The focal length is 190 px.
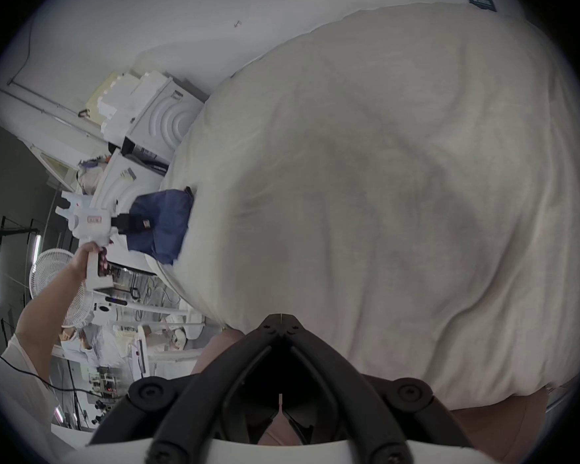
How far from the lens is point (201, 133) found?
0.621 metres

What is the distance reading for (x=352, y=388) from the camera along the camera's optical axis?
4.5 centimetres

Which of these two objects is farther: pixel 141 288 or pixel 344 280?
pixel 141 288

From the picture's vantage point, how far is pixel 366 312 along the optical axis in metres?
0.147

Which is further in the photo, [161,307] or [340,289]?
[161,307]

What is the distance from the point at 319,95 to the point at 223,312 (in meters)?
0.394

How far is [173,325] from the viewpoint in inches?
35.56

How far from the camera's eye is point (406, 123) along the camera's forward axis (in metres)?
0.168

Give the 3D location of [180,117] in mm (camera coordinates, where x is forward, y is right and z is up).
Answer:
(940, -705, 758)

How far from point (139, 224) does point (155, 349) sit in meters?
1.098

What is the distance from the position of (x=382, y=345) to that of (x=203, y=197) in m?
0.423

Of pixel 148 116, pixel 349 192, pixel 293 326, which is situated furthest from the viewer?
pixel 148 116

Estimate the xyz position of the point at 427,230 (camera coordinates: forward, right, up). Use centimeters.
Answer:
(13.4, 11.8, 0.2)

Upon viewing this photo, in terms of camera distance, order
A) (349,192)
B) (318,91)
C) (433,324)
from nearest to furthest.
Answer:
(433,324), (349,192), (318,91)

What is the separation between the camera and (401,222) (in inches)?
5.90

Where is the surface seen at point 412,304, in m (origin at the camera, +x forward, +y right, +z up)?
(0.126, 0.101, -0.059)

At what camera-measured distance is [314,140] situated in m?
0.243

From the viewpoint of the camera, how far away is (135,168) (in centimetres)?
76.0

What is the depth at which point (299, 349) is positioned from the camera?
2.78 inches

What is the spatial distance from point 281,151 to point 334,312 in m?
0.238

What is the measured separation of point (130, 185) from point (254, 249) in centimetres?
98.9

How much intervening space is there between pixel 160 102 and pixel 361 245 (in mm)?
1376

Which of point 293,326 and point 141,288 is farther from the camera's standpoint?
point 141,288
